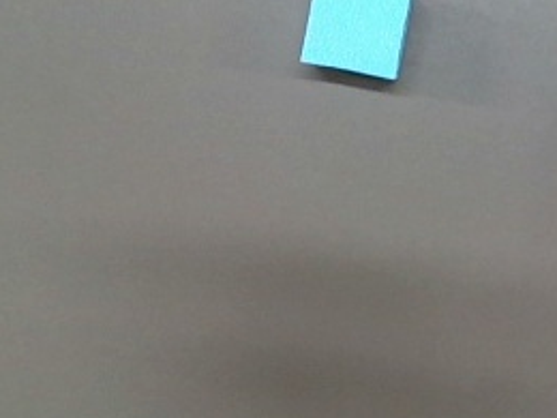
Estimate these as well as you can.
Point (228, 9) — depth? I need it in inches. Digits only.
22.9

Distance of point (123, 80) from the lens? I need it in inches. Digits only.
23.7

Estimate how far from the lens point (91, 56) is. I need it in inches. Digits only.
23.7

